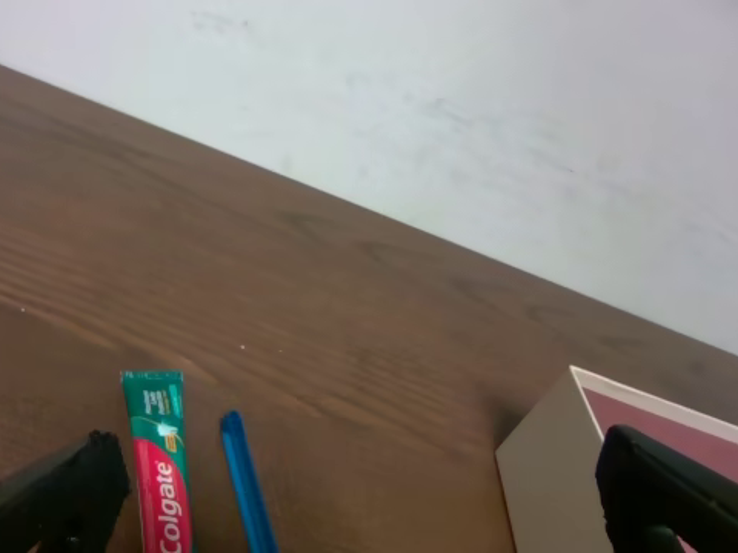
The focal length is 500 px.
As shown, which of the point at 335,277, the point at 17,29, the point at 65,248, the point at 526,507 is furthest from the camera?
the point at 17,29

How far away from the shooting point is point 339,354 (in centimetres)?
38.4

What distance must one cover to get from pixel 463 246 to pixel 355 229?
0.528ft

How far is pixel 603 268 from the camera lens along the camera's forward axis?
664 millimetres

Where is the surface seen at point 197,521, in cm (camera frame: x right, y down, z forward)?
(-8.4, 12.0, 24.0)

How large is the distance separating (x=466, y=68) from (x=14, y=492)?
1.845ft

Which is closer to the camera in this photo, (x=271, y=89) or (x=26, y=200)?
(x=26, y=200)

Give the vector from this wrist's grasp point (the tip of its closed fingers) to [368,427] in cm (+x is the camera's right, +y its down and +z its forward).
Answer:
(0.4, 6.8, 24.0)

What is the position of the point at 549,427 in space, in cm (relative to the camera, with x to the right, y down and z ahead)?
(11.3, 9.5, 31.5)

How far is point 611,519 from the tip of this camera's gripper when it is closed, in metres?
0.051

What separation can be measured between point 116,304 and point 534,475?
11.61 inches

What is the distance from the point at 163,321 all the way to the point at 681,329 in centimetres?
69.2

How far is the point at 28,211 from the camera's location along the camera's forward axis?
0.369m

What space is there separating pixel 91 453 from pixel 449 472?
28.9 centimetres

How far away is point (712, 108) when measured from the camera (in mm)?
559

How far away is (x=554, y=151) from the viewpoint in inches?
23.09

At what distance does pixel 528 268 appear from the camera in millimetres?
667

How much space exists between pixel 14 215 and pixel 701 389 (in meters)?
0.718

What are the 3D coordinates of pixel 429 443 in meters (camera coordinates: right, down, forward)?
(0.042, 0.116, 0.348)

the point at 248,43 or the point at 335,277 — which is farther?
the point at 248,43

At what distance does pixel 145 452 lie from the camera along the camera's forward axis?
0.789 feet

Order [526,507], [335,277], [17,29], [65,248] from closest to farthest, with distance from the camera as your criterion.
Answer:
[526,507]
[65,248]
[335,277]
[17,29]

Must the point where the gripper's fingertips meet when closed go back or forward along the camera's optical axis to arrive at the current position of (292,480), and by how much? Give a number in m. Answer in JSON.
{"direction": "forward", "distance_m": 0.186}

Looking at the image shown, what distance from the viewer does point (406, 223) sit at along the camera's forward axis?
63.8 cm

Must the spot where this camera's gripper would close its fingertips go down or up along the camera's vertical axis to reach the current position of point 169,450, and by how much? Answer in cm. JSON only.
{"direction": "down", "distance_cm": 5.3}

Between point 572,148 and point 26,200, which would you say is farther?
point 572,148

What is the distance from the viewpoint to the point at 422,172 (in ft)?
1.977
